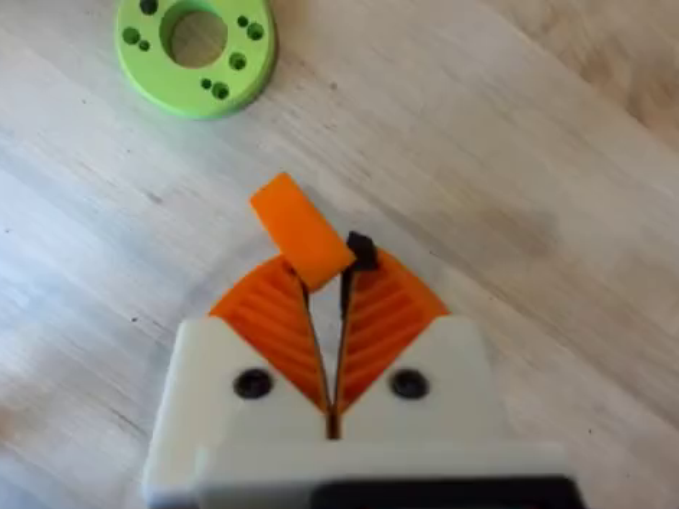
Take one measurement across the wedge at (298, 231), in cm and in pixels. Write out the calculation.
True size ≈ 2.0 cm
Edges: (278, 248), (321, 213)
Apparent size = √((321 − 278)² + (248 − 213)²) = 55 px
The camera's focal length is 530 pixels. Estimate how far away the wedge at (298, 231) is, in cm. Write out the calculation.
Depth = focal length × true size / apparent size = 530 × 2.0 / 55 = 19.3 cm
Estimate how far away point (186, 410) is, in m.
0.127
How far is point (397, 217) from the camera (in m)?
0.342
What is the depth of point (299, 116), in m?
0.338
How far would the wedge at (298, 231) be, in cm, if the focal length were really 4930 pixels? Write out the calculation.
Depth = focal length × true size / apparent size = 4930 × 2.0 / 55 = 179.3 cm
